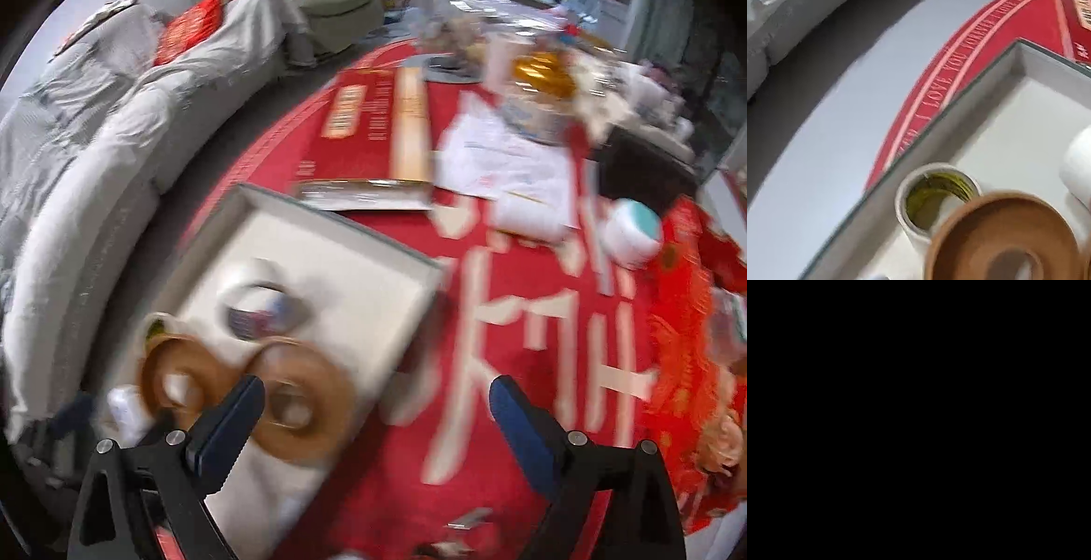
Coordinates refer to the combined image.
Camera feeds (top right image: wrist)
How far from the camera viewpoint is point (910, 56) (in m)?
0.98

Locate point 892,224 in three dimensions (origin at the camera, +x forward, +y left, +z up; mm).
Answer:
(181, 17, -52)

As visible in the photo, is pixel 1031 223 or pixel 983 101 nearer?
pixel 1031 223

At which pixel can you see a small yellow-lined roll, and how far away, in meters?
(938, 198), 0.186 meters

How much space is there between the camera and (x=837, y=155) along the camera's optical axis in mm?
763

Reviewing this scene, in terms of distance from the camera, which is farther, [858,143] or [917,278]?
[858,143]

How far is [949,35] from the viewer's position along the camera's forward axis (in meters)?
1.04

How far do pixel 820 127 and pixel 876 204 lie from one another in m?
0.71

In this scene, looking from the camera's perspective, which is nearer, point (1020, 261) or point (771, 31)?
point (1020, 261)

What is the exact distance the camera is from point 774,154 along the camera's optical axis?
0.79 m

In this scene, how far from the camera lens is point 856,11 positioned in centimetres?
119.1

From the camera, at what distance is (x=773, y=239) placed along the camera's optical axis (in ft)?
2.11

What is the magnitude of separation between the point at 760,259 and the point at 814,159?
0.950 feet

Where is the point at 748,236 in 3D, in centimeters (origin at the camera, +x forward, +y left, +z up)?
(65.5, 44.6, -21.4)

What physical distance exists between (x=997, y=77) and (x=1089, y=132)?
9.6 cm

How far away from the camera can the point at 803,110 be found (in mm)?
875

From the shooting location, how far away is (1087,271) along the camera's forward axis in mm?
132
